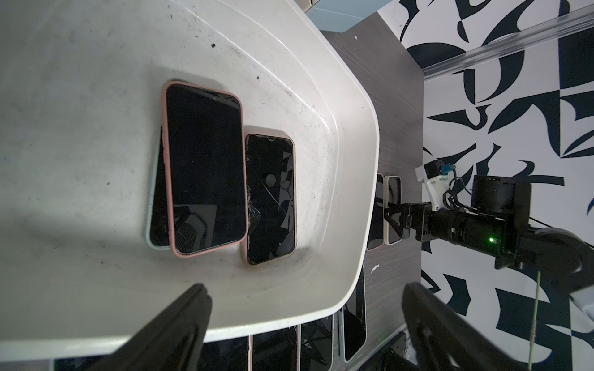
> Measure the width of the top phone at (203, 124) from the image. Measure in mm. Return JSON.
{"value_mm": 73}
